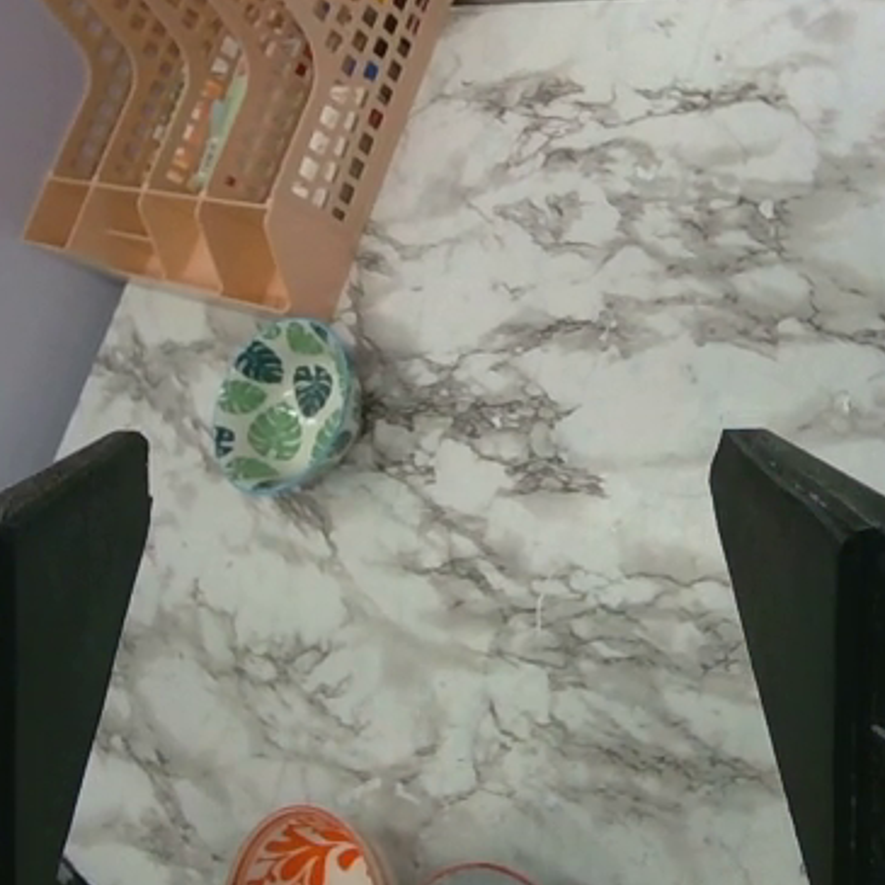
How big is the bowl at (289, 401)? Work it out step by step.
Physical span ≈ 11.7 cm
Edge pixels: (287, 321), (287, 490)
Span in pixels = 490 - 321 = 169 px
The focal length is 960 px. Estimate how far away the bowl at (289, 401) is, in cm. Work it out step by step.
Distance from the camera = focal length * physical span / span in pixels = 960 * 11.7 / 169 = 66.5 cm
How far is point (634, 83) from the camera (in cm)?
62.5
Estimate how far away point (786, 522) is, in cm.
11.8
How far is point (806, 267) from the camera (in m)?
0.52
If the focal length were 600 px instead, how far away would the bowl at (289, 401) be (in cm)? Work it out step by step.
Distance from the camera = focal length * physical span / span in pixels = 600 * 11.7 / 169 = 41.5 cm
